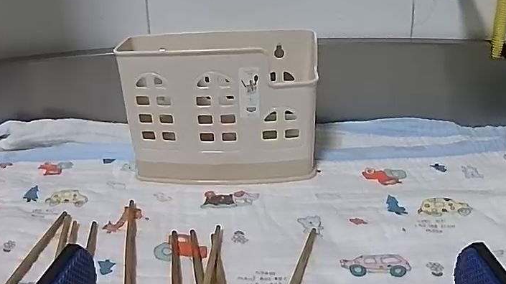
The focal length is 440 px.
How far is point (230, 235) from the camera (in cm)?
37.9
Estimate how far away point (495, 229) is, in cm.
36.4
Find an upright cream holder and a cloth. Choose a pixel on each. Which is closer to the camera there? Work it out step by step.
Upright cream holder: pixel (219, 107), depth ≈ 42.1 cm
Cloth: pixel (416, 282), depth ≈ 31.8 cm
Compare the depths: 31.8 < 42.1
Closer: cloth
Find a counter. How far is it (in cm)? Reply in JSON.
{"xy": [416, 74], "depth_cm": 54.4}
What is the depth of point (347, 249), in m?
0.36
